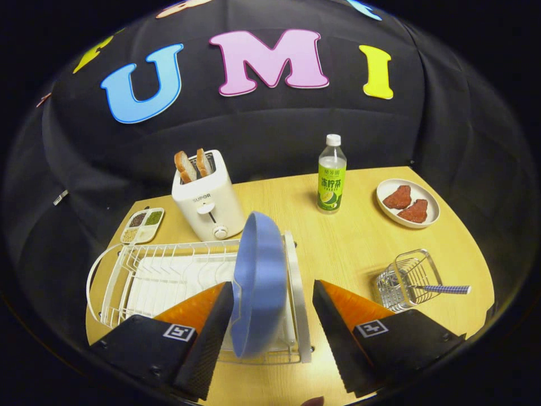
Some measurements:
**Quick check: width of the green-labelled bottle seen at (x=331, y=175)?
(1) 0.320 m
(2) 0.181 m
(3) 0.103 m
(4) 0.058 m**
4

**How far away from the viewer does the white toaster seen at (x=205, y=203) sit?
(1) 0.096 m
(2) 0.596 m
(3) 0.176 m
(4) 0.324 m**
4

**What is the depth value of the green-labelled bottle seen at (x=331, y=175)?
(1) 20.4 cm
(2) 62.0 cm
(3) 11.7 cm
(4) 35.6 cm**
4

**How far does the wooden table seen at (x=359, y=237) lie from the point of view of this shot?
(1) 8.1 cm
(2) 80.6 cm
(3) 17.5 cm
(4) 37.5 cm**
4

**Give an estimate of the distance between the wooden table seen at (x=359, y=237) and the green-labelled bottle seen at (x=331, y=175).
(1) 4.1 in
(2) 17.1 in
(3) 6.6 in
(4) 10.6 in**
3

